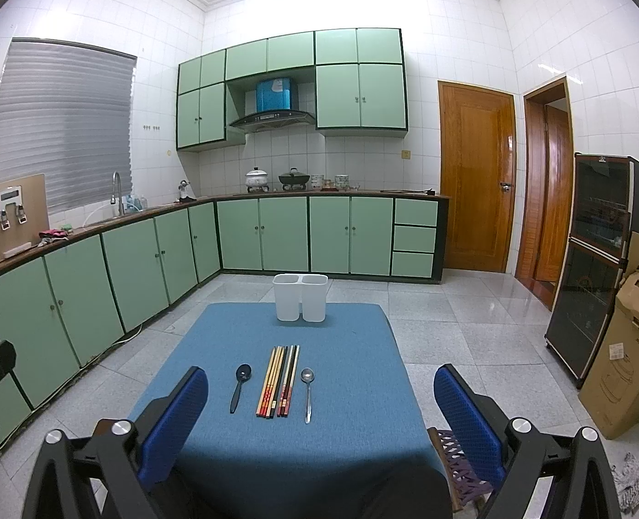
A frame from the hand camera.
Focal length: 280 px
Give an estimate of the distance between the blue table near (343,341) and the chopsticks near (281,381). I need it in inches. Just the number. 8.4
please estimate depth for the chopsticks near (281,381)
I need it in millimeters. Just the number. 554
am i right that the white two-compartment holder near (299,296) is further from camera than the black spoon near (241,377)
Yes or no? yes
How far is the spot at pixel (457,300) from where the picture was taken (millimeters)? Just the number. 2086
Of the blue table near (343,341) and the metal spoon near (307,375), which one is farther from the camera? blue table
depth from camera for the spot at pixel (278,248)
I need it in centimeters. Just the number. 260.6
